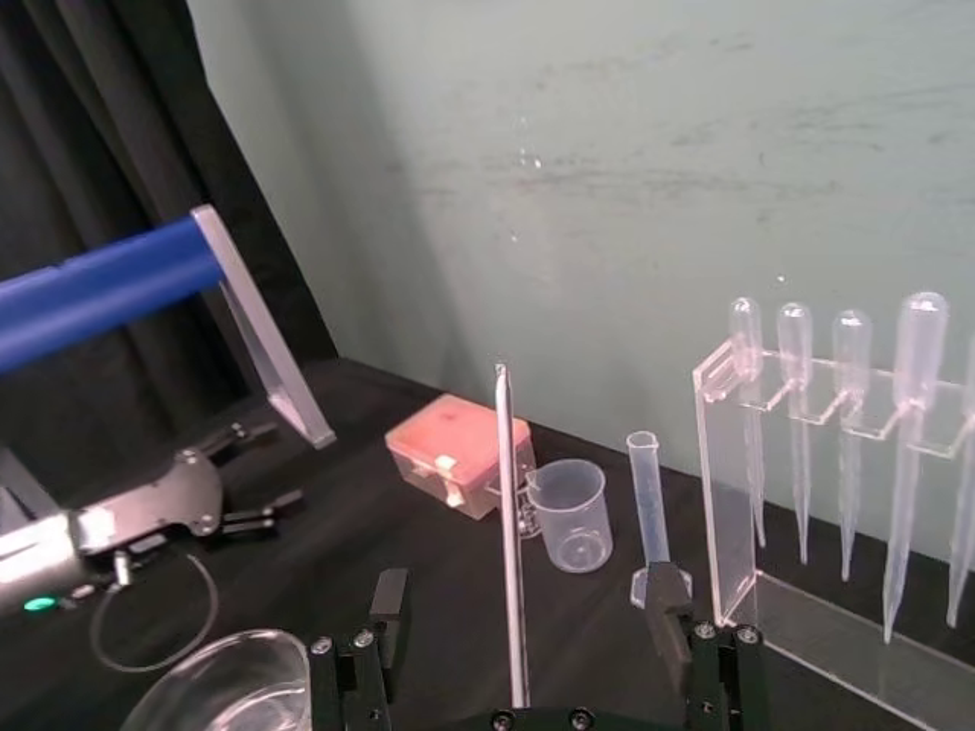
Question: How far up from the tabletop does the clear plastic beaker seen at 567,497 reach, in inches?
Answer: ~2.7 inches

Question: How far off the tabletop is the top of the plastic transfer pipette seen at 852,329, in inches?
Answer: ~8.7 inches

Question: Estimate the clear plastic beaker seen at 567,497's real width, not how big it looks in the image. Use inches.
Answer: ~1.9 inches

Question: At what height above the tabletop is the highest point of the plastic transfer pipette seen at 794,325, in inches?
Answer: ~8.7 inches

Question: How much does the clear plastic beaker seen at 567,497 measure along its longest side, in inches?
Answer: ~3.3 inches

